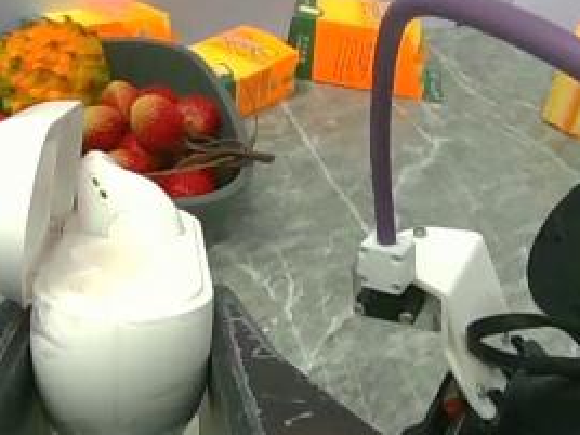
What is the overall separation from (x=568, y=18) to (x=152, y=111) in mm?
602

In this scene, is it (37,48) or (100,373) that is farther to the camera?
(37,48)

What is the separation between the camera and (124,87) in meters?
0.64

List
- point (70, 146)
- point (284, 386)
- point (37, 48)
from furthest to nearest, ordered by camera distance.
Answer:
point (37, 48)
point (70, 146)
point (284, 386)

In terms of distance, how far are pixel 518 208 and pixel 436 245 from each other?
402mm

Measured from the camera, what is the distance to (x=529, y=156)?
0.80 metres

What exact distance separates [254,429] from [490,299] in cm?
28.6

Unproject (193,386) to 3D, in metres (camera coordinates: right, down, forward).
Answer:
(-0.013, 0.023, 0.115)

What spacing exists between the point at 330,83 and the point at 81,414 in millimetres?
776

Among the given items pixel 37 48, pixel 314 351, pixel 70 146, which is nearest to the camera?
pixel 70 146

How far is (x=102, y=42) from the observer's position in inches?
28.83

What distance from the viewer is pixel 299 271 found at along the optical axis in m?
0.62

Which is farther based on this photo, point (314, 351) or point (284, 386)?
point (314, 351)

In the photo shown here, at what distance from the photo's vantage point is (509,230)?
705mm

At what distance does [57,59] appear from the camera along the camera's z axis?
638mm

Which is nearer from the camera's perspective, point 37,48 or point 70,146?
point 70,146

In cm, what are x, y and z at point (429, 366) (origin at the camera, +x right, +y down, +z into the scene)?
(8.7, 9.5, 56.3)

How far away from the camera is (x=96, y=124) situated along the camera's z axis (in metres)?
0.61

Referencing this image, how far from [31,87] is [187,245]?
1.784ft

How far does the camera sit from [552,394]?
32.0 centimetres

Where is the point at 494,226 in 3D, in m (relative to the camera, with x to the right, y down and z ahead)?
(0.160, 0.006, 0.704)

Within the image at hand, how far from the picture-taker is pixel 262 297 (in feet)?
1.94

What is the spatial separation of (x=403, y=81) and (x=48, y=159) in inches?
30.16
